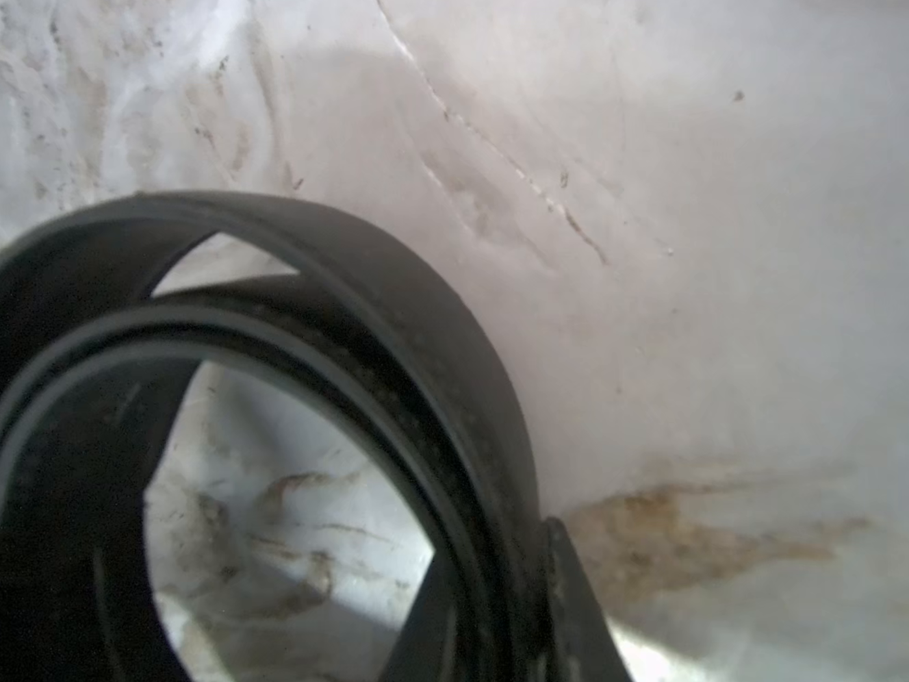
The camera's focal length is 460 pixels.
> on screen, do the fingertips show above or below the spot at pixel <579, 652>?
above
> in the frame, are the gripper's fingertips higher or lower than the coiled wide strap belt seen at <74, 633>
higher
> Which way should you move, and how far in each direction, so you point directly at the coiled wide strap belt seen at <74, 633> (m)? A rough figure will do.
left by 0.11, down by 0.03
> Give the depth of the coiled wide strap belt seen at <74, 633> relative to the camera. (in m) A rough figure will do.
0.11
